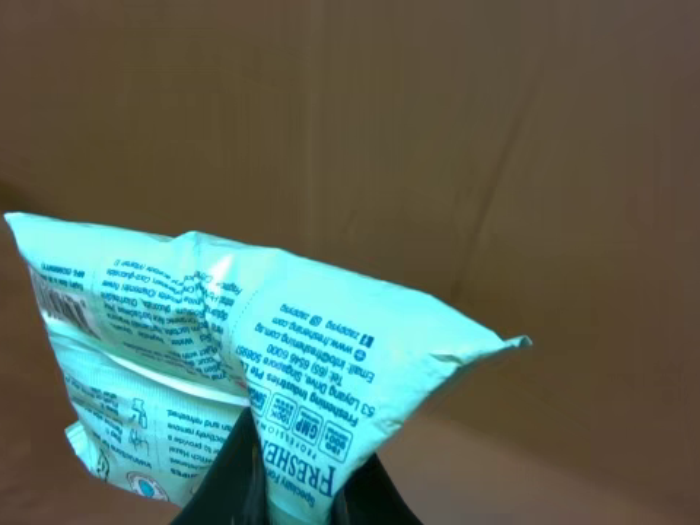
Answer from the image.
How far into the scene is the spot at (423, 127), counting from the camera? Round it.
0.34m
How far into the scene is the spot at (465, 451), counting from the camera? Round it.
0.47m
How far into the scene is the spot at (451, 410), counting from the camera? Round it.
0.49m
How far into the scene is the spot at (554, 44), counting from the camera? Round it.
0.27m
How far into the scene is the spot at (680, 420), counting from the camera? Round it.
0.41m
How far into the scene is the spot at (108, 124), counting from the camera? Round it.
0.46m
